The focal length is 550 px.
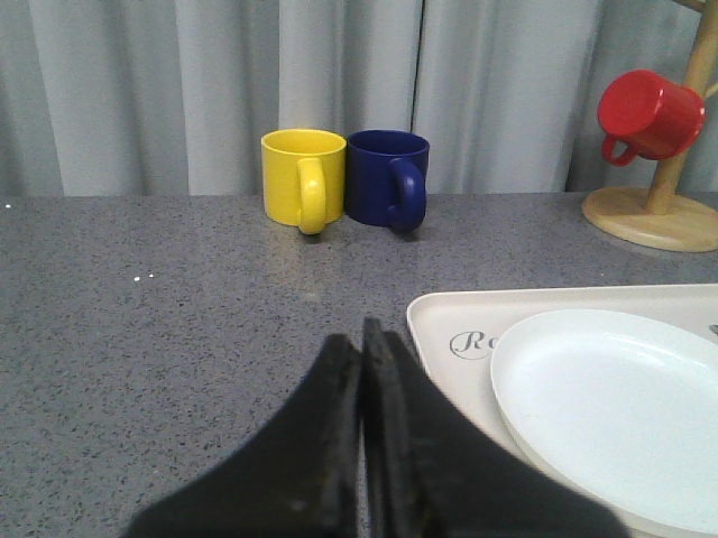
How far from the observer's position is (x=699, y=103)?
20.51 inches

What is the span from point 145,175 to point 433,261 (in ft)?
1.201

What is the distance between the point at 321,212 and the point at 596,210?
0.320 metres

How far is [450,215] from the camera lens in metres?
0.624

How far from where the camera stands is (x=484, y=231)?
589 millimetres

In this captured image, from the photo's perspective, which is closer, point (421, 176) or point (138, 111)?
point (421, 176)

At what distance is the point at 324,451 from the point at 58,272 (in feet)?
1.580

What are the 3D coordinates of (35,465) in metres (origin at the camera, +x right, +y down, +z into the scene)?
(-0.177, 0.121, 0.302)

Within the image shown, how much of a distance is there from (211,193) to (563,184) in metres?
0.435

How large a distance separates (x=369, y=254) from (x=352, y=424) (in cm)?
43.7

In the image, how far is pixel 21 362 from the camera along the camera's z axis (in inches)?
14.79

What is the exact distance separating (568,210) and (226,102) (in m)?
0.410

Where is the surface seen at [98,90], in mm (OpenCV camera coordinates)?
(-276, -162, 585)

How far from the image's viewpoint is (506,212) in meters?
0.637

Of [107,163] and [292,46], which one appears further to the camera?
[107,163]

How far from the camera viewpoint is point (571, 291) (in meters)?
0.465

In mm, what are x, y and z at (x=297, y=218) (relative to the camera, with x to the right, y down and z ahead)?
(-63, -26, 557)

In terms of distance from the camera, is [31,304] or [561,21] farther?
[561,21]

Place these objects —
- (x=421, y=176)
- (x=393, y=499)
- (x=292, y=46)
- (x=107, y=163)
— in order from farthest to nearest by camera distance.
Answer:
1. (x=107, y=163)
2. (x=292, y=46)
3. (x=421, y=176)
4. (x=393, y=499)

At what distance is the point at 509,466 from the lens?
6.8 cm

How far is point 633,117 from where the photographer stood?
515 millimetres

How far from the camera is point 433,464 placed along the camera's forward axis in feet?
0.225

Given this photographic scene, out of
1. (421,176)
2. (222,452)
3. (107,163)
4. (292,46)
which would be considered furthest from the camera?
(107,163)
